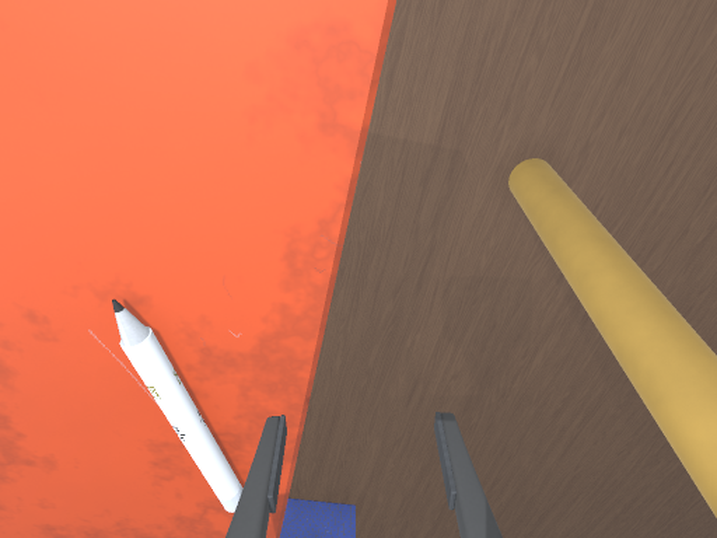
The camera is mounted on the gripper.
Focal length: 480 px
Which direction along each gripper axis, and how far, to get the fingertips on pixel column 325, row 314, in inches? 0.4in left / 0.5in up / 1.3in forward.
Does the pen lie on the left-hand or right-hand side of the gripper? Left.
Left or right of the claw is pixel column 115, row 363? Left.
Sideways and up-down adjustment to point the claw at pixel column 76, row 133, in inches? 2.8in left / 2.8in up.
How far ahead of the fingertips, along the gripper's axis, is the pen, in inches? 1.0in.
if the hand moves 2.9in straight ahead, does it still fall short of pixel column 115, row 363
Write 1 for yes and 0 for no. 0
